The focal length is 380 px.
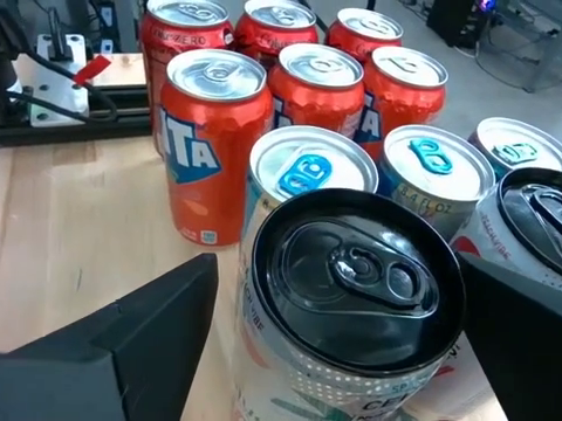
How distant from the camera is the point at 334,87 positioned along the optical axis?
0.222 meters

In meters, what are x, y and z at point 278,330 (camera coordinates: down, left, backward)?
(0.027, 0.000, -0.086)

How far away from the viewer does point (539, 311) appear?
0.227 ft

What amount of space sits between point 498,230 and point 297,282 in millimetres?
69

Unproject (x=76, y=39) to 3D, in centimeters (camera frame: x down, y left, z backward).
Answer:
(-22.0, 26.1, -49.9)

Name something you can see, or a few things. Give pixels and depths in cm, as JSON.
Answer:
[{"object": "pale black-topped can", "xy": [356, 275], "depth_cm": 9.4}]

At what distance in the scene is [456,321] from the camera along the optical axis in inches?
3.44

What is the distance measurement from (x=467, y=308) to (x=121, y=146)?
1.286 ft

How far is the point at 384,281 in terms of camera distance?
94mm

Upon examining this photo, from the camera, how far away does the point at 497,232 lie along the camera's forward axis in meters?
0.116

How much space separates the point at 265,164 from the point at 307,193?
4.9 cm

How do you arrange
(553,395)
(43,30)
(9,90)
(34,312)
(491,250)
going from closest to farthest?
(553,395) < (491,250) < (34,312) < (9,90) < (43,30)

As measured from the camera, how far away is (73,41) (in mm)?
491

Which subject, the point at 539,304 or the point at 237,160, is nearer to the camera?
the point at 539,304

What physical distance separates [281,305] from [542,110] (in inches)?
120.64

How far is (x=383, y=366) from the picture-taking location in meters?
0.082

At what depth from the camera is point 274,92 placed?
0.760 ft

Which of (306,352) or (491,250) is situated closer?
(306,352)
